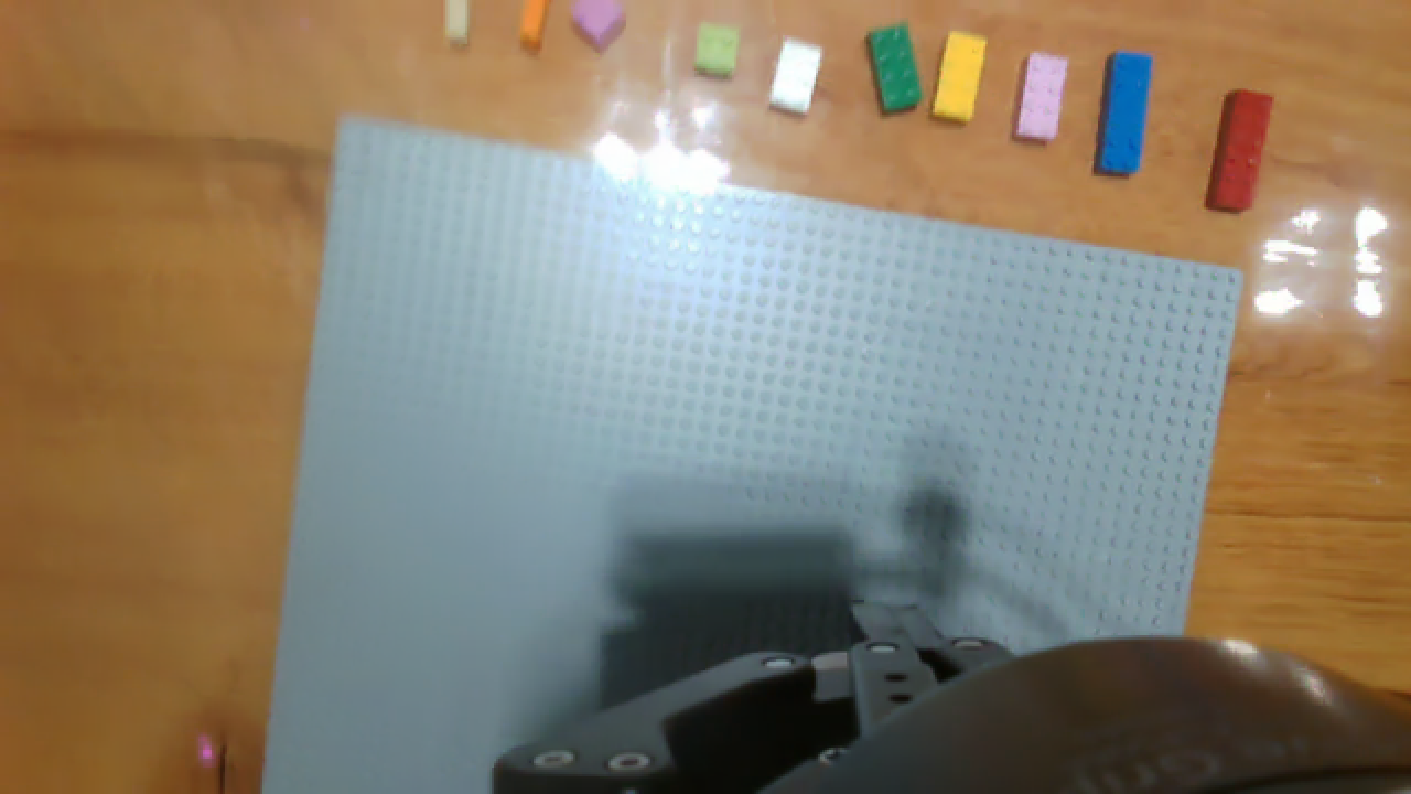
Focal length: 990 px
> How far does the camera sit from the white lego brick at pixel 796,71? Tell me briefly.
It's about 40.7 cm away.
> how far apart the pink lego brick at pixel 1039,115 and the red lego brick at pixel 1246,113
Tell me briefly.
About 8.8 cm apart.
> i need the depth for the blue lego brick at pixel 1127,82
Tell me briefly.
41.4 cm from the camera.
